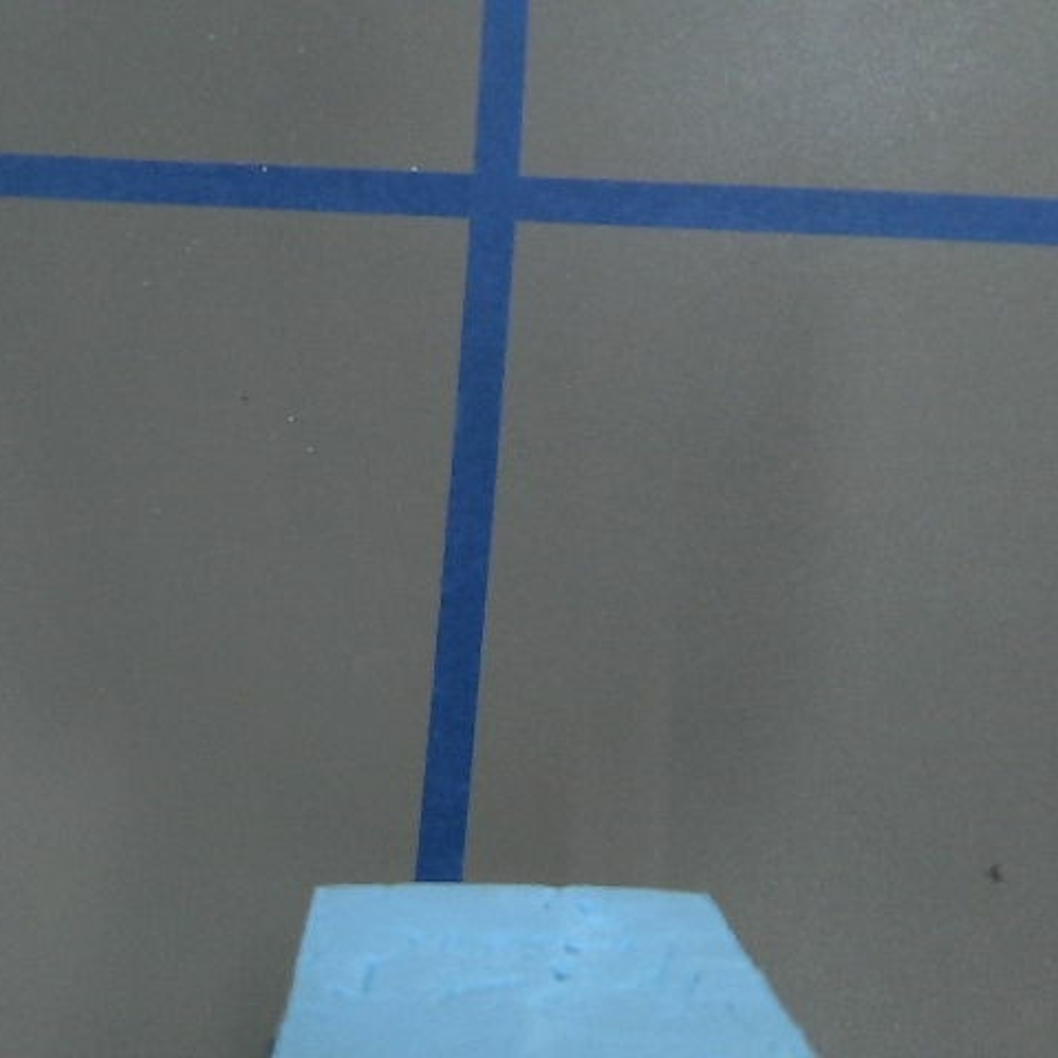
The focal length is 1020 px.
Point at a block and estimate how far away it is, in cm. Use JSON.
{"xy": [413, 970], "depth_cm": 14.0}
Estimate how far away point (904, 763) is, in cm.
20.9
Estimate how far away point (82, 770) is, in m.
0.223
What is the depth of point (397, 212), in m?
0.223
